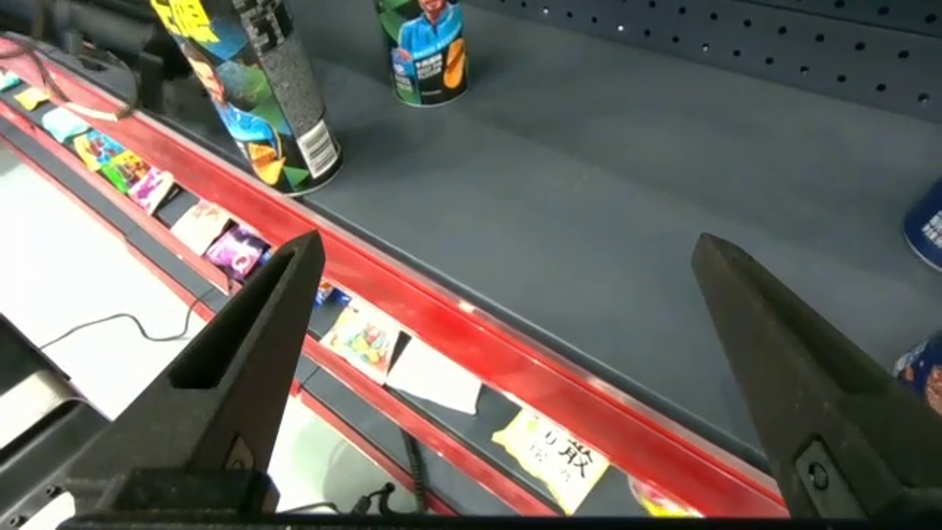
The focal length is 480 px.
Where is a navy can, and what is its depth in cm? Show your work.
Location: (423, 22)
Edge pixels: (388, 54), (465, 47)
Size in the image = sqrt((465 - 388)**2 + (54 - 47)**2) = 77 px
True size ~ 5.9 cm
Depth = focal length * true size / size in the image = 480 * 5.9 / 77 = 36.8 cm
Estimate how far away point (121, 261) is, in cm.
164.1
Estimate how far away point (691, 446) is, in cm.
22.3
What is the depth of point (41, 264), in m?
1.669
